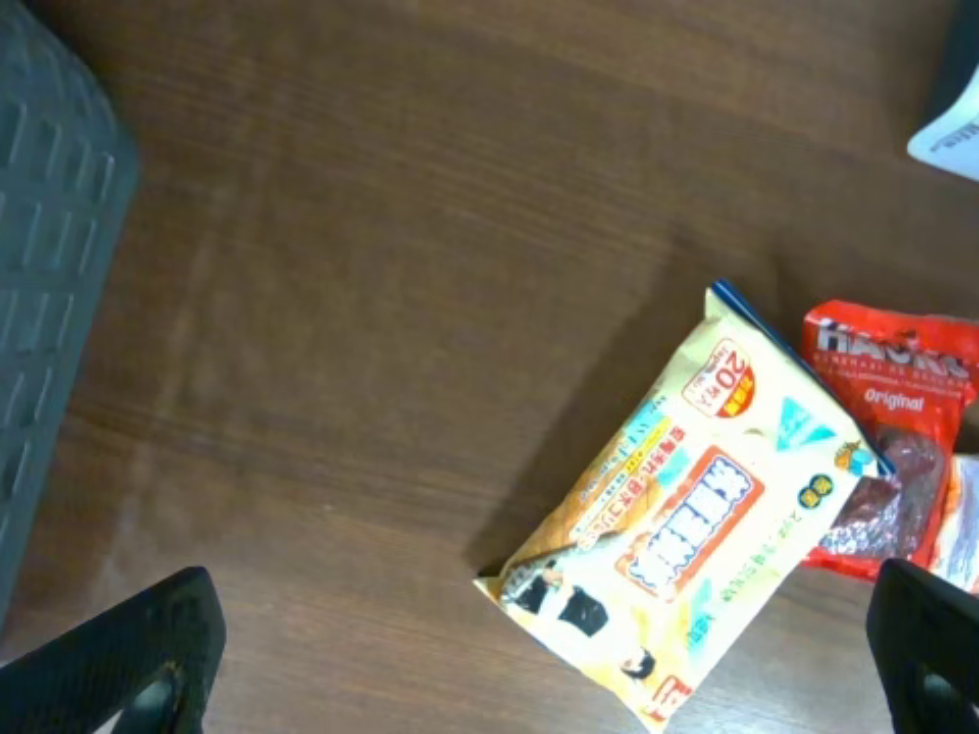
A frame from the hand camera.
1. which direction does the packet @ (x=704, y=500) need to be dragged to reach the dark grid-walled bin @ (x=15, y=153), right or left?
Left.
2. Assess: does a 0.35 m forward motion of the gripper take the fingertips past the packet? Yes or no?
Yes.
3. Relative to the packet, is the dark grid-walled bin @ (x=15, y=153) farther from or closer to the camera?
Closer.
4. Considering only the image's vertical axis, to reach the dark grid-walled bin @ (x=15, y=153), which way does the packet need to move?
Up.
